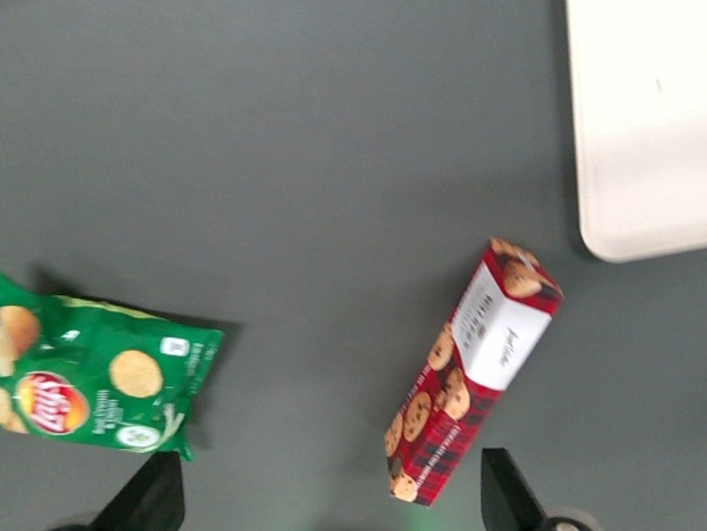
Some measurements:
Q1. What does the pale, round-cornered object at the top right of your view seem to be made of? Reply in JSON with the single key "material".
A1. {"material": "plastic"}

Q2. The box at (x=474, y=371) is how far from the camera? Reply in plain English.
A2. Measured from the camera, the box at (x=474, y=371) is 38.9 cm away.

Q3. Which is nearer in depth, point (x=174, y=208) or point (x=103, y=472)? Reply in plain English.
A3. Comparing point (x=174, y=208) and point (x=103, y=472), the smaller distance from the camera belongs to point (x=174, y=208).

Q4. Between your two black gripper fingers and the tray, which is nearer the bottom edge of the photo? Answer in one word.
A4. Fingers

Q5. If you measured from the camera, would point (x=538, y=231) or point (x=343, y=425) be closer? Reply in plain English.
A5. Comparing point (x=538, y=231) with point (x=343, y=425), the nearer to the camera is point (x=538, y=231).

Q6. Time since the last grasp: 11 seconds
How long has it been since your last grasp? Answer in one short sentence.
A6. It has been 11 seconds since my last grasp.

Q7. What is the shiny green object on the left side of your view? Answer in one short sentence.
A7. It is a bag of snacks.

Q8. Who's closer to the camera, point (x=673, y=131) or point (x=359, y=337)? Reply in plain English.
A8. Point (x=673, y=131) and point (x=359, y=337) differ in depth, and the closer of them is point (x=673, y=131).

